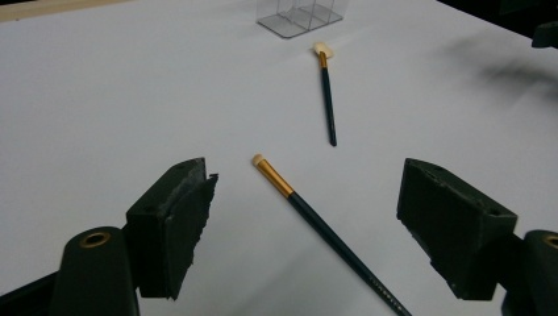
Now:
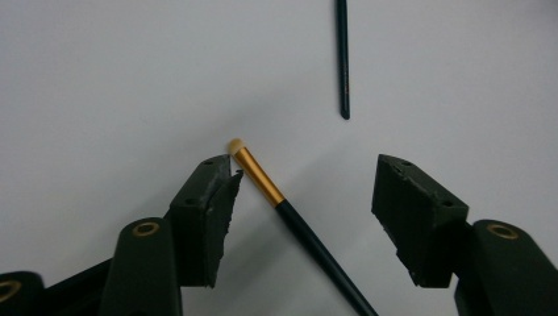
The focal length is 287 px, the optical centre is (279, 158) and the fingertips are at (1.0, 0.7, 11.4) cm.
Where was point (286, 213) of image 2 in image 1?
[298, 203]
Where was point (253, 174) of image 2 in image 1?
[270, 174]
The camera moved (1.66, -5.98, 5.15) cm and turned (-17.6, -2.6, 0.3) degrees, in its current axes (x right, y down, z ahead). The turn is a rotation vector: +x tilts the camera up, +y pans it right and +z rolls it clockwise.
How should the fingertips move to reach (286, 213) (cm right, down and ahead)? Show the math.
In image 1: (298, 203)
Lens distortion: small
With the camera's turn undone = (298, 203) rotated by (17.6, 2.6, -0.3) degrees = (311, 114)
Shift in y = 114 - 213 = -99 px
Pixels from centre = 114 - 158 = -44 px
Depth = (focal length × move down - pixels from centre × move ahead) / shift = (287 × (-5.98) - (-44) × 5.15) / (-99) = (-1716.26 - (-226.6)) / (-99) = -1489.66 / (-99) = 15.0 cm
Right of the camera = (x - centre x) × depth / focal length = (286 - 279) × 15.0 / 287 = 0.4 cm
Down from the camera = (y - centre y) × depth / focal length = (213 - 158) × 15.0 / 287 = 2.9 cm
From the fingertips = (right, down, depth) - fingertips = (0.4, 2.9, 15.0) - (1.0, 0.7, 11.4) = (-0.6, 2.2, 3.6) cm
Between the fingers? no
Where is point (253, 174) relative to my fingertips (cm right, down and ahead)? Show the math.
In image 1: (270, 174)
Lens distortion: small
With the camera's turn undone = (270, 174) rotated by (17.6, 2.6, -0.3) degrees = (283, 84)
Shift in y = 84 - 174 = -90 px
Pixels from centre = 84 - 158 = -74 px
Depth = (focal length × move down - pixels from centre × move ahead) / shift = (287 × (-5.98) - (-74) × 5.15) / (-90) = (-1716.26 - (-381.1)) / (-90) = -1335.16 / (-90) = 14.8 cm
Right of the camera = (x - centre x) × depth / focal length = (253 - 279) × 14.8 / 287 = -1.3 cm
Down from the camera = (y - centre y) × depth / focal length = (174 - 158) × 14.8 / 287 = 0.8 cm
From the fingertips = (right, down, depth) - fingertips = (-1.3, 0.8, 14.8) - (1.0, 0.7, 11.4) = (-2.3, 0.1, 3.4) cm
Between the fingers? no
